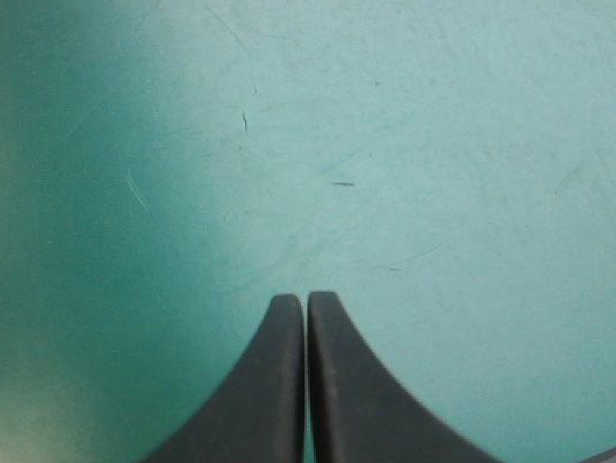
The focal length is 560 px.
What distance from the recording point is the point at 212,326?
0.715 ft

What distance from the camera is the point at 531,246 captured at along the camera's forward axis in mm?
232

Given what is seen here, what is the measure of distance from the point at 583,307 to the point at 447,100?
0.329ft

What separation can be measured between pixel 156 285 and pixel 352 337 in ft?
0.458

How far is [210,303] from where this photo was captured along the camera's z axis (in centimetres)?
22.0

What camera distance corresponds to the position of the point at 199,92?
0.791ft

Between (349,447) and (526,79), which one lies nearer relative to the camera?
(349,447)

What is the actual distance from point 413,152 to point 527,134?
0.050m

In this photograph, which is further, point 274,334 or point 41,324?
point 41,324

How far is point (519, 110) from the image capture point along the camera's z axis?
0.247 meters

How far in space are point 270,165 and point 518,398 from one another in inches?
5.11

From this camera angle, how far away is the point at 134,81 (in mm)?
241

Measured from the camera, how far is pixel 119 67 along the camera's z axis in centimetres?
24.2

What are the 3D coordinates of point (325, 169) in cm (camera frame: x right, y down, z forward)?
(0.7, -2.6, 23.6)

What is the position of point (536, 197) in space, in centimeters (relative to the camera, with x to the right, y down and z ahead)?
(9.5, -1.4, 23.7)

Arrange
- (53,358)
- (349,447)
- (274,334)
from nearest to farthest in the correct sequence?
(349,447)
(274,334)
(53,358)

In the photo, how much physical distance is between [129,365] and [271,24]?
0.512 ft

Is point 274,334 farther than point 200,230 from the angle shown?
No

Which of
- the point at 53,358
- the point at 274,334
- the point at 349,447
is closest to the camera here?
the point at 349,447

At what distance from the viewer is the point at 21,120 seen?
0.234m

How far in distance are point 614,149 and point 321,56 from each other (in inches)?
5.21

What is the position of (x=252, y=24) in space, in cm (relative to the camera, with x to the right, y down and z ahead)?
(-2.5, -9.4, 25.1)

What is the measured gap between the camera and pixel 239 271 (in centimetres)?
22.3
